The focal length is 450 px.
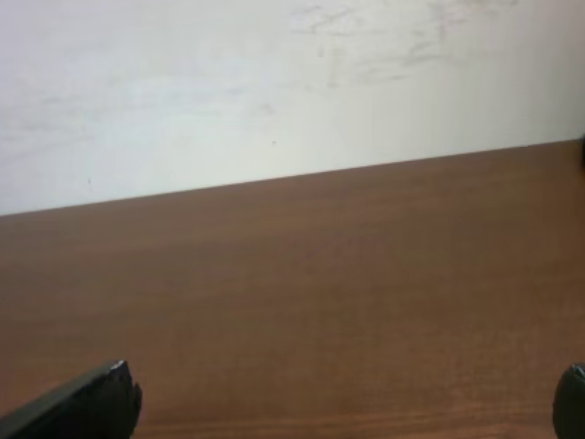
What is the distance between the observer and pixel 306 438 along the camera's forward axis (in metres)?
0.28

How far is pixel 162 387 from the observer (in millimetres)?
339

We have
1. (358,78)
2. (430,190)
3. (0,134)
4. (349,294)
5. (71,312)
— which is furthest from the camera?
(0,134)

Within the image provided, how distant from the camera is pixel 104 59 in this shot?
0.58 m

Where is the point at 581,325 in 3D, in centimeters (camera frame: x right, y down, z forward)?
(20.9, 7.6, 30.4)

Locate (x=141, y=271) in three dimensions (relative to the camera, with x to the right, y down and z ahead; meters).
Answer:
(-0.152, 0.054, 0.485)

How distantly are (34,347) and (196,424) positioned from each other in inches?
7.48

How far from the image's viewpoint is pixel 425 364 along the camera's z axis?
0.30m

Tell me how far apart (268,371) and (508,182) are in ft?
1.16

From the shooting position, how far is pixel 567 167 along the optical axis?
20.12 inches

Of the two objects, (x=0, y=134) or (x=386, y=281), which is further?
(x=0, y=134)

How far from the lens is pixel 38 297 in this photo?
0.48 meters

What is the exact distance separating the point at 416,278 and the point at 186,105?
38.1 cm

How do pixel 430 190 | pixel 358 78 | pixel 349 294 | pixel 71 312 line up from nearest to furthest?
pixel 349 294, pixel 71 312, pixel 430 190, pixel 358 78

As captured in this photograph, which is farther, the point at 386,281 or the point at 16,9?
the point at 16,9

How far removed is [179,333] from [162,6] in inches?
15.13

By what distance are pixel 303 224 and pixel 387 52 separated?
240mm

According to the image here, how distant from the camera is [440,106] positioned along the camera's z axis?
575 mm

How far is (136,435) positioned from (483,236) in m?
0.33

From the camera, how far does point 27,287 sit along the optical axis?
0.50 meters

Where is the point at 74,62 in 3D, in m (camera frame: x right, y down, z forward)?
(-0.266, -0.194, 0.589)

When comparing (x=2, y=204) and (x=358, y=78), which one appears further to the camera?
(x=2, y=204)

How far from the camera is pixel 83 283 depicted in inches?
19.23
